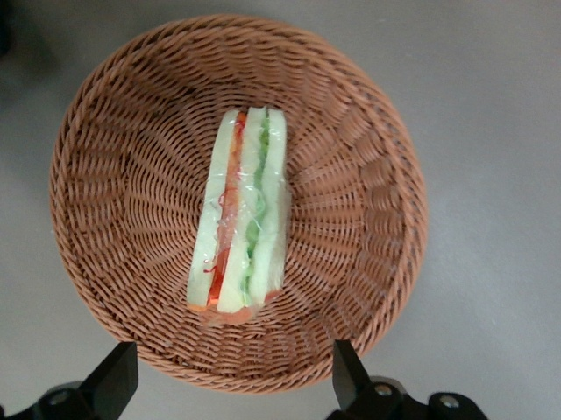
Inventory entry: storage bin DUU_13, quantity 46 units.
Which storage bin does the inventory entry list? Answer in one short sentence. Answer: The entry lists storage bin DUU_13.
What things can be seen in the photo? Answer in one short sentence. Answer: There is a wrapped sandwich in a round wicker basket, with two gripper fingers at the bottom edge.
Please report the distance between the lens and the spot at (107, 200). Report lengths in cm. No need to be exact. Return JSON. Answer: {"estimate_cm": 30}
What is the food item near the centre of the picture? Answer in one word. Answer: Sandwich
Between the round reddish-brown wicker basket at (368, 139) and the plastic-wrapped triangular white-bread sandwich at (241, 223), what's closest to the camera? Return JSON. Answer: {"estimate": "plastic-wrapped triangular white-bread sandwich"}
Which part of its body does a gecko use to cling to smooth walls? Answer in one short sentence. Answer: A gecko clings to smooth walls with its toe pads.
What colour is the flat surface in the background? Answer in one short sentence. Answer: The surface is grey.
